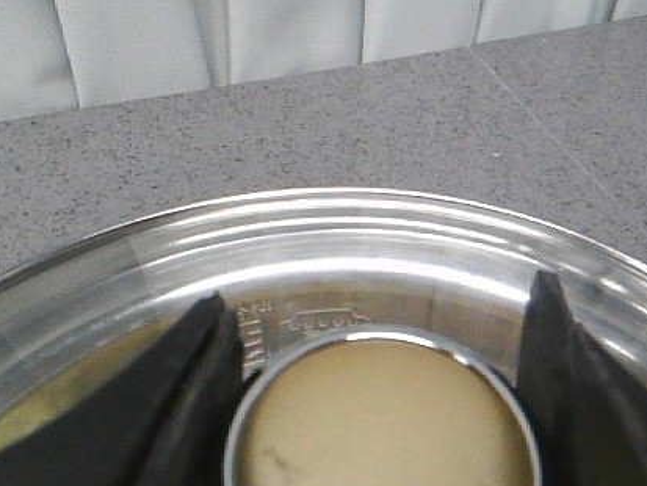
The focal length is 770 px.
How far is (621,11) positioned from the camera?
1.960 ft

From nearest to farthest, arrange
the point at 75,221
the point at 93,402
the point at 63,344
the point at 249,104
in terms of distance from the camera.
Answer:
the point at 93,402
the point at 63,344
the point at 75,221
the point at 249,104

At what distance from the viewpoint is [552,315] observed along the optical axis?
0.114 m

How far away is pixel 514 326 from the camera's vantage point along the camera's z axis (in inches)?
8.00

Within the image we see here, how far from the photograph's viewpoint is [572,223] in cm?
42.2

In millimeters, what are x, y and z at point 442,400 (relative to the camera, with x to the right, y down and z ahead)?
(16, 20, 101)

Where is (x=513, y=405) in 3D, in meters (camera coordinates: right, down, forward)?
(0.025, 0.021, 0.101)

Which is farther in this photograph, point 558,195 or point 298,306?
point 558,195

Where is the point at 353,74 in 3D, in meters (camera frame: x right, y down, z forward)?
(0.021, -0.118, 0.532)

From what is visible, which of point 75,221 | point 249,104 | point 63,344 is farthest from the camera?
point 249,104

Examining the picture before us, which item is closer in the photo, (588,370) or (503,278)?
(588,370)

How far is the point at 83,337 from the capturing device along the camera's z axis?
196 millimetres

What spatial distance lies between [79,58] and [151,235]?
0.994ft

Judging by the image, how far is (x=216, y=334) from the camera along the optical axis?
111 millimetres

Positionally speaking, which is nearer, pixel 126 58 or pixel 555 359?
pixel 555 359

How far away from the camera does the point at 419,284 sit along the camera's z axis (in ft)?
0.695

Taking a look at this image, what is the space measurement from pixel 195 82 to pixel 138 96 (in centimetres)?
3.6

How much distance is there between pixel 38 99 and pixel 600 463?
1.503 ft

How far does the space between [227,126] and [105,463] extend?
0.419m

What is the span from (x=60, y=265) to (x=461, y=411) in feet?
0.420

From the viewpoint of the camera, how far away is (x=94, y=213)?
425 millimetres

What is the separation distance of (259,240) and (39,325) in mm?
56

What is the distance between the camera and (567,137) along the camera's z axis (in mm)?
483
